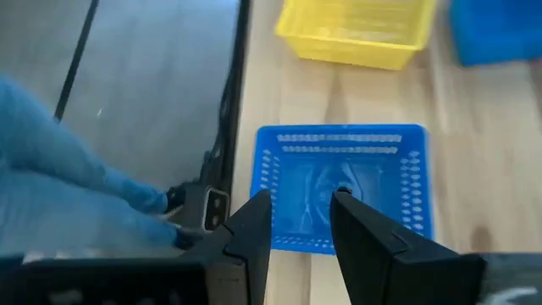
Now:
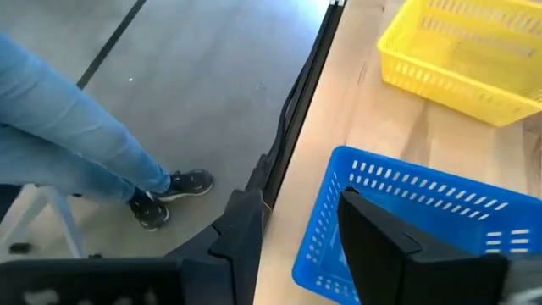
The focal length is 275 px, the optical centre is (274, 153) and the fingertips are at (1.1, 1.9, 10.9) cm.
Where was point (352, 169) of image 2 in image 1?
[280, 142]
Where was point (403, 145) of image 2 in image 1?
[325, 108]
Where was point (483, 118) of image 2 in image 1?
[383, 67]
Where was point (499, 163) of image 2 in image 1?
[403, 101]
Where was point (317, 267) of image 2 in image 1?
[275, 229]
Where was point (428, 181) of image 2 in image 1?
[341, 135]
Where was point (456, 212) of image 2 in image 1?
[368, 152]
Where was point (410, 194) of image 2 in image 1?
[329, 148]
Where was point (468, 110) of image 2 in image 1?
[370, 64]
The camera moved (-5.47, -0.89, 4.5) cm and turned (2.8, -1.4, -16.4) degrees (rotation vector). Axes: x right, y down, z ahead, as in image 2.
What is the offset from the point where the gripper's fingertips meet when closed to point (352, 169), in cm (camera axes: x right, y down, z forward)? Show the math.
In image 1: (280, 142)
Lens distortion: small
With the camera's turn undone = (280, 142) rotated by (-2.8, 1.4, 16.4) degrees = (288, 158)
Disparity in x = 288 - 352 = -64 px
Pixels from centre = 288 - 274 = 14 px
Depth = (focal length * move right - pixels from centre * move ahead) / disparity = (275 * (-5.47) - 14 * 4.5) / (-64) = (-1504.25 - 63) / (-64) = -1567.25 / (-64) = 24.5 cm
Right of the camera = (x - centre x) * depth / focal length = (352 - 274) * 24.5 / 275 = 6.9 cm
Down from the camera = (y - centre y) * depth / focal length = (169 - 153) * 24.5 / 275 = 1.4 cm
From the fingertips = (right, down, depth) - fingertips = (6.9, 1.4, 24.5) - (1.1, 1.9, 10.9) = (5.8, -0.5, 13.6) cm
Between the fingers? no
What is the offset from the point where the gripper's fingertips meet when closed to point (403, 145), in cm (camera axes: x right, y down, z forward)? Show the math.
In image 1: (325, 108)
Lens distortion: small
With the camera's turn undone = (325, 108) rotated by (-2.8, 1.4, 16.4) degrees = (340, 138)
Disparity in x = 340 - 403 = -63 px
Pixels from centre = 340 - 274 = 66 px
Depth = (focal length * move right - pixels from centre * move ahead) / disparity = (275 * (-5.47) - 66 * 4.5) / (-63) = (-1504.25 - 297) / (-63) = -1801.25 / (-63) = 28.6 cm
Right of the camera = (x - centre x) * depth / focal length = (403 - 274) * 28.6 / 275 = 13.4 cm
Down from the camera = (y - centre y) * depth / focal length = (145 - 153) * 28.6 / 275 = -0.8 cm
From the fingertips = (right, down, depth) - fingertips = (13.4, -0.8, 28.6) - (1.1, 1.9, 10.9) = (12.3, -2.7, 17.7) cm
Between the fingers? no
